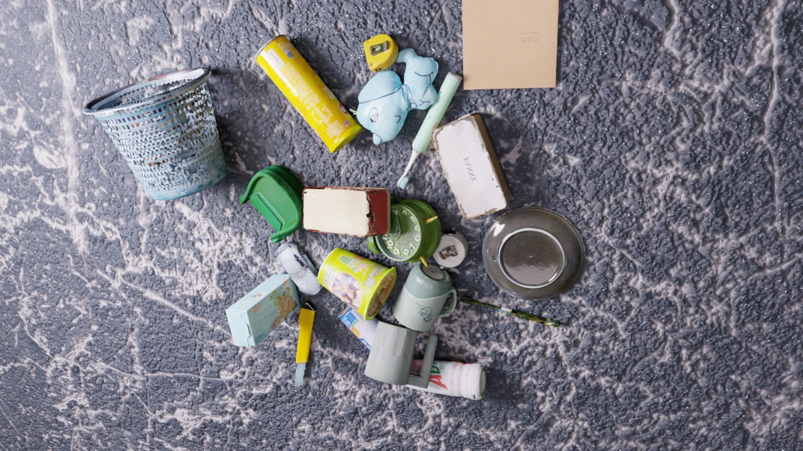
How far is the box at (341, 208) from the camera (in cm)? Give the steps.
Opposite edges: (302, 210), (390, 213)
Real span: about 15.6 cm
Span in pixels = sqrt((390 - 302)^2 + (213 - 210)^2) = 88 px
Focal length: about 580 px
Depth = focal length * real span / span in pixels = 580 * 15.6 / 88 = 102.8 cm
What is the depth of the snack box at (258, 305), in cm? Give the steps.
Opposite edges: (231, 334), (295, 286)
Real span: about 15.8 cm
Span in pixels = sqrt((295 - 231)^2 + (334 - 286)^2) = 80 px
Depth = focal length * real span / span in pixels = 580 * 15.8 / 80 = 114.5 cm
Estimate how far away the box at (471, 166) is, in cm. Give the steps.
Opposite edges: (453, 120), (489, 214)
Real span: about 17.0 cm
Span in pixels = sqrt((489 - 453)^2 + (214 - 120)^2) = 101 px
Depth = focal length * real span / span in pixels = 580 * 17.0 / 101 = 97.6 cm
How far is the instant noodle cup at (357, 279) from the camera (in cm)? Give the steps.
Opposite edges: (326, 258), (387, 298)
Real span: about 13.9 cm
Span in pixels = sqrt((387 - 326)^2 + (298 - 258)^2) = 73 px
Depth = focal length * real span / span in pixels = 580 * 13.9 / 73 = 110.4 cm
